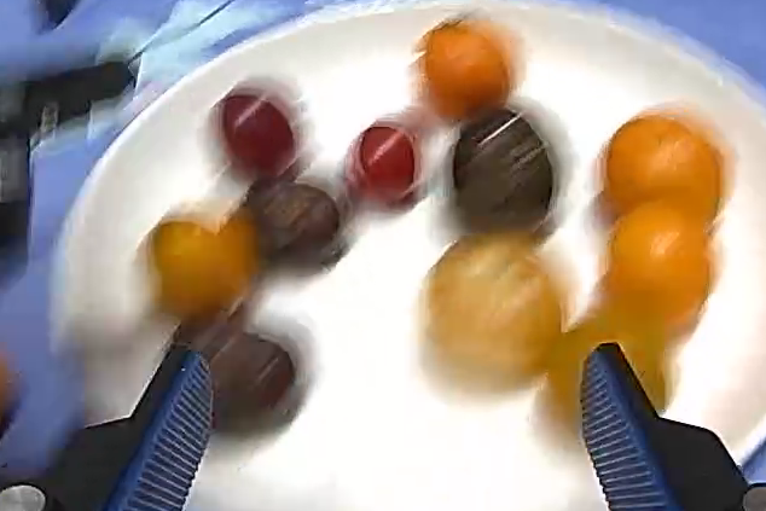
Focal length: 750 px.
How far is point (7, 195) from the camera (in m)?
0.118
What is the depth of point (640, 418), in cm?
9.7
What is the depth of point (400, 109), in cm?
32.0
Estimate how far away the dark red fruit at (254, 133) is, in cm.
27.4
